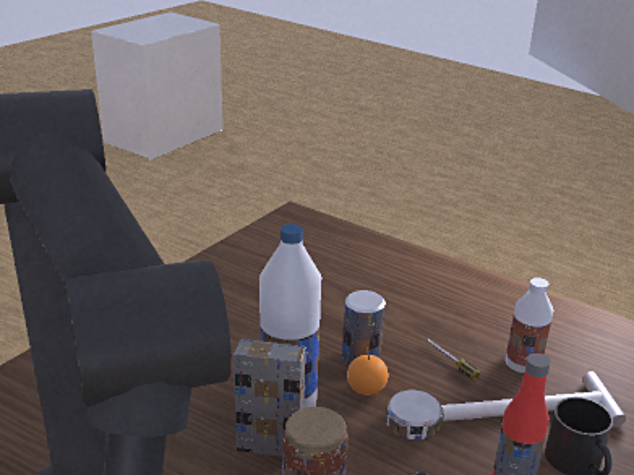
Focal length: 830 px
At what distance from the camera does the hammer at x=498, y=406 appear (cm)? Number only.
127

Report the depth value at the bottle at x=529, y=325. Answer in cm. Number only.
134

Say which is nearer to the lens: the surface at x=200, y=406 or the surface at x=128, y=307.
surface at x=128, y=307

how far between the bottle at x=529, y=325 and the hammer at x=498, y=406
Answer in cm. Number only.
15

